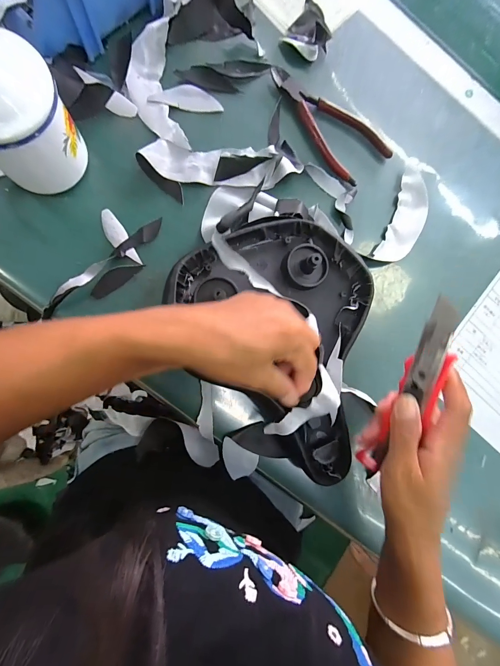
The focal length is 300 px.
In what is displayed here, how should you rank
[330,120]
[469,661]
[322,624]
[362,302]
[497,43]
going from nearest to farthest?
[322,624]
[362,302]
[330,120]
[497,43]
[469,661]

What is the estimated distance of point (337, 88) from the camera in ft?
1.165

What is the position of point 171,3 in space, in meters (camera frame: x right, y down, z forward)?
(-0.083, -0.347, 0.318)

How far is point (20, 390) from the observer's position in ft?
0.583

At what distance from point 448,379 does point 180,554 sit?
217 mm

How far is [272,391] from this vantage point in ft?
0.754

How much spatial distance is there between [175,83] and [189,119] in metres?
0.041

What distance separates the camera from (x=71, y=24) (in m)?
0.279

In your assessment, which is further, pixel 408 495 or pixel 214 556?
pixel 408 495

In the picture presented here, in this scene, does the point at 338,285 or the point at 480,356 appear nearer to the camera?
the point at 338,285

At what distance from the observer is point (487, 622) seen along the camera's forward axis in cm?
55.4

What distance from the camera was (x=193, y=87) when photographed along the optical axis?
32.6 centimetres

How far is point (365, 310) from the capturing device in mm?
272

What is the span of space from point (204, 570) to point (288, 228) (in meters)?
0.269

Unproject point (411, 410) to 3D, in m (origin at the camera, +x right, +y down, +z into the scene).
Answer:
(0.123, 0.059, 0.229)

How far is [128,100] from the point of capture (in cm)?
31.3

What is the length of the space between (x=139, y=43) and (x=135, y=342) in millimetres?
346

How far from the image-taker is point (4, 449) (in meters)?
0.785

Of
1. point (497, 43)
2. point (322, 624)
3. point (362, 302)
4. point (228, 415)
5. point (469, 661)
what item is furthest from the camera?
point (469, 661)

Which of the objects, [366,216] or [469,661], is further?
[469,661]

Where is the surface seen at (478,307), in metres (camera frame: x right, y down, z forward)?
(0.277, -0.031, 0.366)

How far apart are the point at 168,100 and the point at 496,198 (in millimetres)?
412

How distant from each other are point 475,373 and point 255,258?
29.9 cm
